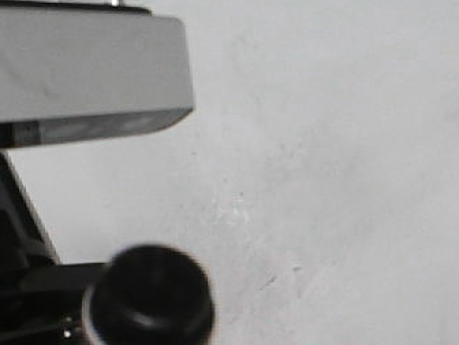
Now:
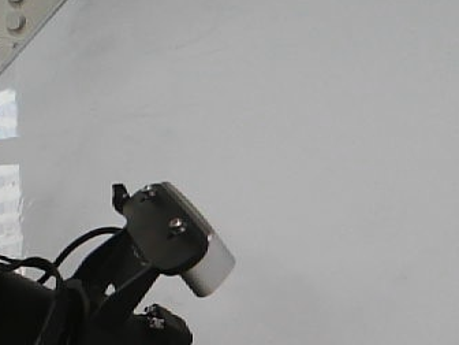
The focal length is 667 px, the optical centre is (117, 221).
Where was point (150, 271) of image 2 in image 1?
moved
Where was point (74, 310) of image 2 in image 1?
moved
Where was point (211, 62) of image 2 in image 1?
out of view
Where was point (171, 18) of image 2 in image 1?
out of view
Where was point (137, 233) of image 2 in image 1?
moved
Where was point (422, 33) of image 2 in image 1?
out of view
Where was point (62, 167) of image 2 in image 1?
out of view
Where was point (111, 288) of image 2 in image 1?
moved
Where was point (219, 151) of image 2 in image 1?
out of view
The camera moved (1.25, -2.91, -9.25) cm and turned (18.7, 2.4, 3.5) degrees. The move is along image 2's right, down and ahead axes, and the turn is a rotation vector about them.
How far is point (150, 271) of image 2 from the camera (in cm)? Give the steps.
Match in image 1: it moved, so can't triangulate
Depth by eye ~ 28.0 cm
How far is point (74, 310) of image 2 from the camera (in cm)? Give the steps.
Match in image 1: it moved, so can't triangulate
Depth by eye ~ 29.4 cm
